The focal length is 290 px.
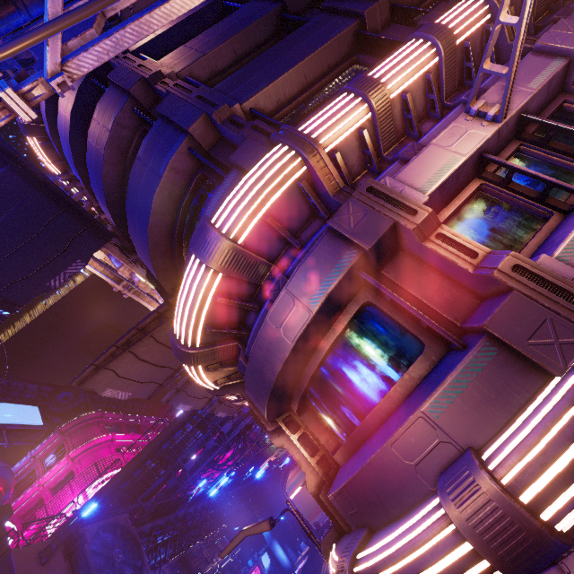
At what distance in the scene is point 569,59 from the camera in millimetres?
5031

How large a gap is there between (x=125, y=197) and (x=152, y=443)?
28671 mm

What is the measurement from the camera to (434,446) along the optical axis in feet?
10.4

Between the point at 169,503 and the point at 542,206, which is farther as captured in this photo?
the point at 169,503

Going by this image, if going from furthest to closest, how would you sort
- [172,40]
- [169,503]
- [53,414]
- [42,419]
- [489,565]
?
[53,414], [42,419], [169,503], [172,40], [489,565]

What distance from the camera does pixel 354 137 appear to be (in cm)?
493

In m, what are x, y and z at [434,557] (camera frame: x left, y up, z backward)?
(-1.42, -2.59, -2.75)

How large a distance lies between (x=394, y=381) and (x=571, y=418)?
1.92m

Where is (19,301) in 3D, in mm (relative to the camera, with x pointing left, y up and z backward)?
(8854, -489, -9492)

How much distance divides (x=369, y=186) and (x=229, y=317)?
3.33m

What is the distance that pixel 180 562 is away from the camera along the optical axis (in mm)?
39938

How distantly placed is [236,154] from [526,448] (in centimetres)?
552

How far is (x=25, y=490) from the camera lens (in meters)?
41.8

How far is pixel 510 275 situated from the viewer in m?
3.08

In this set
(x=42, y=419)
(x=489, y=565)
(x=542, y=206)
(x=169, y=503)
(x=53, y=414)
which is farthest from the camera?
(x=53, y=414)

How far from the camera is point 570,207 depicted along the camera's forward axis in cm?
423

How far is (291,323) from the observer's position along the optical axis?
4250mm

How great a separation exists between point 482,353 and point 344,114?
4.12m

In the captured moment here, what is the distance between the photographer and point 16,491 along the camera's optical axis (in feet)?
139

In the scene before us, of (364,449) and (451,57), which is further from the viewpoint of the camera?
(451,57)

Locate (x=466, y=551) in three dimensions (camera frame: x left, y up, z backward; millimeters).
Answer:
(-1615, -2373, -2578)

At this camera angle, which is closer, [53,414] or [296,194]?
[296,194]

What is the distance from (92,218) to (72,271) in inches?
82.7
